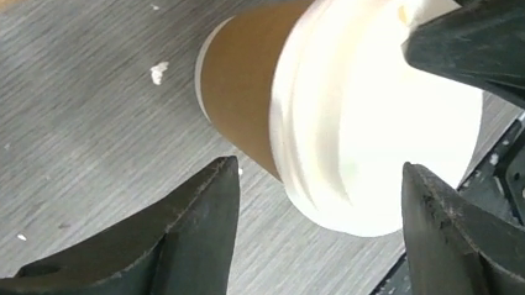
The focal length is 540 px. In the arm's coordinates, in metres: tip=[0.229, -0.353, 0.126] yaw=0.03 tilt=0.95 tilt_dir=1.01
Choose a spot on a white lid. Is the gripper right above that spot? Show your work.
White lid: pixel (368, 115)
Where the gripper would land: (300, 163)
Gap right in the image ≈ 0.019 m
Gap up in the image ≈ 0.013 m
Image right, in the arm's axes = (cos(yaw), sin(yaw)) = (cos(0.03), sin(0.03)) = (1.000, 0.030)
Image up, in the arm's axes = (-sin(yaw), cos(yaw)) = (-0.030, 1.000)
Move = gap right × image right + gap up × image up = 0.019 × (1.000, 0.030) + 0.013 × (-0.030, 1.000) = (0.019, 0.014) m
Target = tip + move = (0.229, -0.353) + (0.019, 0.014) = (0.248, -0.339) m
Length of the move = √(0.019² + 0.014²) = 0.024 m
Lined up (within 0.02 m)? 0.024 ≥ 0.02, so no
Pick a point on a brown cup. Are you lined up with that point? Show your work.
Brown cup: pixel (241, 52)
Where the gripper would land: (300, 163)
Gap right in the image ≈ 0.009 m (measured in the arm's xy plane; from this camera angle, the point appears left of the landing spot)
Gap up in the image ≈ 0.032 m
Image right, in the arm's axes = (cos(yaw), sin(yaw)) = (cos(0.03), sin(0.03)) = (1.000, 0.030)
Image up, in the arm's axes = (-sin(yaw), cos(yaw)) = (-0.030, 1.000)
Move = gap right × image right + gap up × image up = 0.009 × (1.000, 0.030) + 0.032 × (-0.030, 1.000) = (0.008, 0.032) m
Target = tip + move = (0.229, -0.353) + (0.008, 0.032) = (0.237, -0.321) m
Length of the move = √(0.008² + 0.032²) = 0.033 m
Lined up (within 0.02 m)? 0.033 ≥ 0.02, so no
